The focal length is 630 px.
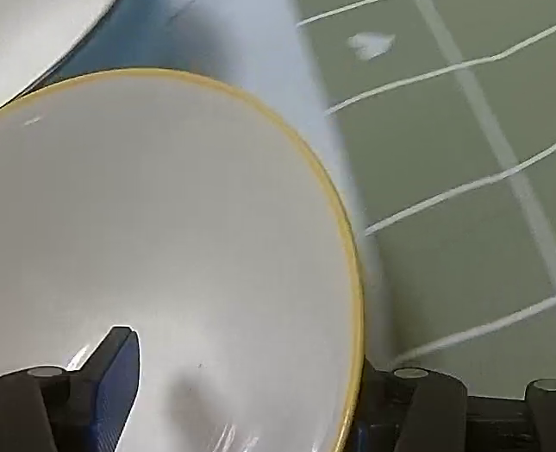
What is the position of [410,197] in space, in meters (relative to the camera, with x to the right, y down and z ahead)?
(0.041, -0.008, 0.197)

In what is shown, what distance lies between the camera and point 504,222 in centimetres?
18.1

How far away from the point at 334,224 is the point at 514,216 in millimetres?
81

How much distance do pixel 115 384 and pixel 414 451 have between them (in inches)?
2.34

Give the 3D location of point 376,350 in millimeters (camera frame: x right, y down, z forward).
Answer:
(28, 35, 176)

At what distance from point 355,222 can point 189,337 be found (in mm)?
69

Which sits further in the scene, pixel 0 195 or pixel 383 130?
pixel 383 130

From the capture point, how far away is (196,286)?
0.516ft

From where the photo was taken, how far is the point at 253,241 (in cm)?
14.5

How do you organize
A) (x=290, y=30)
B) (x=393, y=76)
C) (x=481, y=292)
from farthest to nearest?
(x=290, y=30) → (x=393, y=76) → (x=481, y=292)

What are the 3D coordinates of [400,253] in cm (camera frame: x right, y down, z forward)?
(3.6, 0.8, 18.9)

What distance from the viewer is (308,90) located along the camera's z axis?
235mm

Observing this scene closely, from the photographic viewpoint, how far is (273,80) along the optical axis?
0.244 m

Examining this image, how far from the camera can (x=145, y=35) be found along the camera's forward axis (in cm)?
21.2

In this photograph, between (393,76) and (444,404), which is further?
(393,76)

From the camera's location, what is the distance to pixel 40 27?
26.7 cm

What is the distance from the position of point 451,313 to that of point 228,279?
65mm

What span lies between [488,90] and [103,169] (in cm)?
12.9

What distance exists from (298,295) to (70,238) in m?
0.070

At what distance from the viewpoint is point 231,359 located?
5.91 inches

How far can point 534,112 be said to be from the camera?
0.196 meters

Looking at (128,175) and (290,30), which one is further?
(290,30)

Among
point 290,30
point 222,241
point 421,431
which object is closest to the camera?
point 421,431
